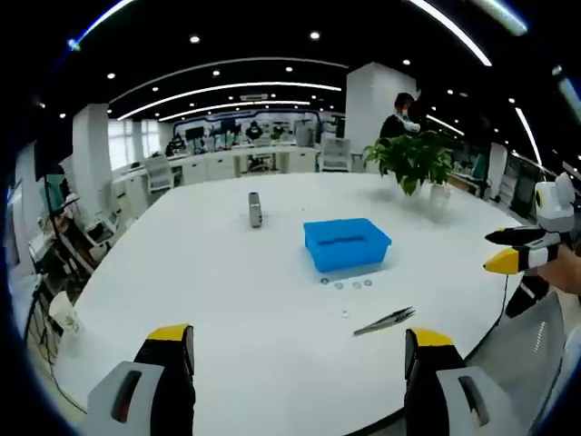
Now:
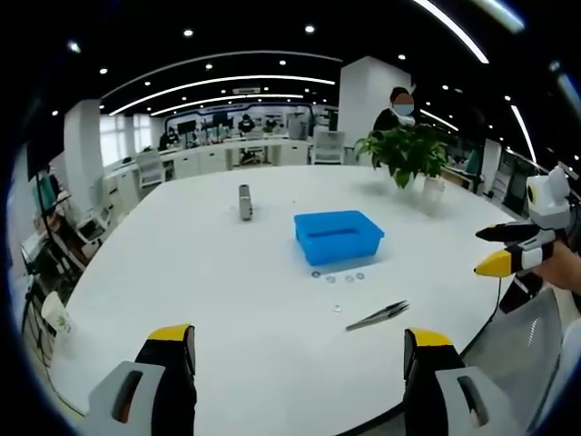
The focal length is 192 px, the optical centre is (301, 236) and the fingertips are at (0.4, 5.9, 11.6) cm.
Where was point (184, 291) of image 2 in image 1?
[191, 295]
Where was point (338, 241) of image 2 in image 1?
[346, 248]
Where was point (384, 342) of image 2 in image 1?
[390, 347]
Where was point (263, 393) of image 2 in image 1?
[267, 396]
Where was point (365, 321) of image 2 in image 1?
[372, 326]
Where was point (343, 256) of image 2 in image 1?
[351, 263]
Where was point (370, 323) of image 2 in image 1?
[377, 328]
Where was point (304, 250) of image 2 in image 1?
[313, 257]
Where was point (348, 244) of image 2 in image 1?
[356, 252]
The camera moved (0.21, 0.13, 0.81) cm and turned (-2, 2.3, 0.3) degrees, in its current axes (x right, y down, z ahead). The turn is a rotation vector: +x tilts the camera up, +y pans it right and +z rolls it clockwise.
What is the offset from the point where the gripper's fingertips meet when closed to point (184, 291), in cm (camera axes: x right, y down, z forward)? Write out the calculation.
Match in image 1: (191, 295)
Lens distortion: too large to triangulate
Depth by eye ~ 28.1 cm
Right of the camera ~ -20.5 cm
Down from the camera ~ 9.6 cm
Offset = (right, down, depth) - fingertips = (-20.5, 9.6, 28.1) - (0.4, 5.9, 11.6) = (-20.9, 3.7, 16.5) cm
Between the fingers? no
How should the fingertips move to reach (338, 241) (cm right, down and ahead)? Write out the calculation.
Match in image 1: (346, 248)
Lens distortion: small
Corrected for the turn = (346, 248) rotated by (2, -2.3, -0.3) degrees = (338, 241)
Disparity in x = 338 - 338 = 0 px, too small to triangulate
Depth by eye ~ 34.0 cm
Right of the camera = (x - centre x) * depth / focal length = (338 - 301) * 34.0 / 192 = 6.6 cm
Down from the camera = (y - centre y) * depth / focal length = (241 - 236) * 34.0 / 192 = 0.9 cm
Offset = (right, down, depth) - fingertips = (6.6, 0.9, 34.0) - (0.4, 5.9, 11.6) = (6.2, -5.0, 22.4) cm
Between the fingers? no
